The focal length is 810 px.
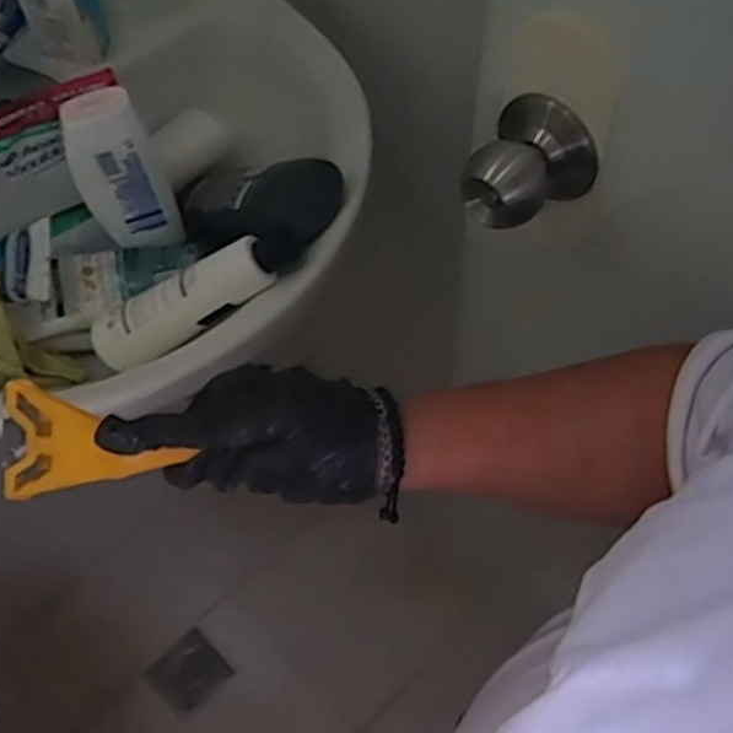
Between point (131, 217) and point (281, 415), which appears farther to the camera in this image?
point (131, 217)

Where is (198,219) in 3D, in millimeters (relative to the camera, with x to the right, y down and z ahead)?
(-139, -122, 669)

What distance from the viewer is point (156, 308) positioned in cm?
58.9

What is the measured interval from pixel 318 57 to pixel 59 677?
97.7 cm

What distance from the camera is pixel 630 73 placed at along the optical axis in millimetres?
509

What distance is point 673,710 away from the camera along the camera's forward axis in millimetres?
233

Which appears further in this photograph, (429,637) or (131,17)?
(429,637)

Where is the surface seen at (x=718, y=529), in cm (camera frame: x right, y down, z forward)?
(12.0, 5.6, 27.6)

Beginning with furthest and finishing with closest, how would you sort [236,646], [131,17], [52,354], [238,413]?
[236,646]
[131,17]
[52,354]
[238,413]

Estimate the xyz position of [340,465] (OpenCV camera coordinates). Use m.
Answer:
(-0.013, 0.050, 0.412)

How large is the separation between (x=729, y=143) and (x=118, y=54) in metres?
0.510

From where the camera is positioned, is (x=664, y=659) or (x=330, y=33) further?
(x=330, y=33)

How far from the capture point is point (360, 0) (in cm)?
63.9

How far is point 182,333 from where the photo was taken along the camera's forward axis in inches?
23.49

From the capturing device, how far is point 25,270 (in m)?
0.594

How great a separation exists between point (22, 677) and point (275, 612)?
371mm

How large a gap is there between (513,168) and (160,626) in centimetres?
101.7

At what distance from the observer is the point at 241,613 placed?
4.203 feet

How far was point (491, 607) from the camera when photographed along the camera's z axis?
130.1 cm

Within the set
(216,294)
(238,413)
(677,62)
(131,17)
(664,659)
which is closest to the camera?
(664,659)

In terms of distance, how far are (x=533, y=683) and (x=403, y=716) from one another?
86.6cm

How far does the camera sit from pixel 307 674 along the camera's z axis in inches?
51.08

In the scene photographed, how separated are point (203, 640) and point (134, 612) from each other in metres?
0.116
